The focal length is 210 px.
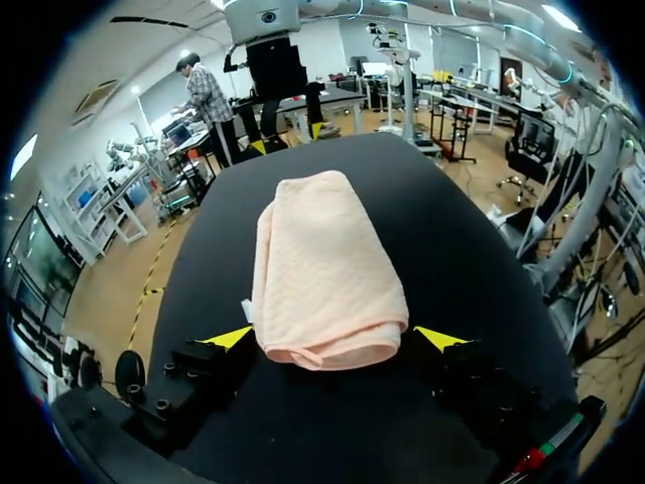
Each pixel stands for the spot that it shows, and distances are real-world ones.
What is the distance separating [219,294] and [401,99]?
3402 mm

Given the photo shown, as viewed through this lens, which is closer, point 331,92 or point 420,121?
point 331,92

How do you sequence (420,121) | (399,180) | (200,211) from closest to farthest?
(399,180) → (200,211) → (420,121)

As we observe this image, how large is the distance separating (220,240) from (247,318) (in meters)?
0.21

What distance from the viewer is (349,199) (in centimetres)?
35.6

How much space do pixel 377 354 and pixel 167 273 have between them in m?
1.83

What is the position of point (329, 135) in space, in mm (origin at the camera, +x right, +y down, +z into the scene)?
(-17, -1157, 1948)

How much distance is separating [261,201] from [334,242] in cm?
26.8

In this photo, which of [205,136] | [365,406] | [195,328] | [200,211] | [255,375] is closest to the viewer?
[365,406]

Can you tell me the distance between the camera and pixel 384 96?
2.66m

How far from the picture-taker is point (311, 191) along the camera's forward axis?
0.39 metres

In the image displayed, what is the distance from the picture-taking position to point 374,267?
0.26m

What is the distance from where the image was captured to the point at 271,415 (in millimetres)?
186

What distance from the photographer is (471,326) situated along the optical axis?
220mm

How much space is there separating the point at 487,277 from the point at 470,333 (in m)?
0.10

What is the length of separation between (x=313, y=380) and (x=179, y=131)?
253.2 cm

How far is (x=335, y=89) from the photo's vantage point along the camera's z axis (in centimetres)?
179.8

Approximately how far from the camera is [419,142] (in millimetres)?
1968

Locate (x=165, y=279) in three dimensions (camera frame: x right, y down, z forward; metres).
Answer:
(-1.337, 0.243, 1.342)

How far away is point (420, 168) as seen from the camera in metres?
0.48

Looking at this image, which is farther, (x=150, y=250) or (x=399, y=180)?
(x=150, y=250)

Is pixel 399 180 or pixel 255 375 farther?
pixel 399 180

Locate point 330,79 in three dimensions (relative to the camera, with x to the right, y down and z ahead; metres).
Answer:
(-0.012, -3.108, 2.978)
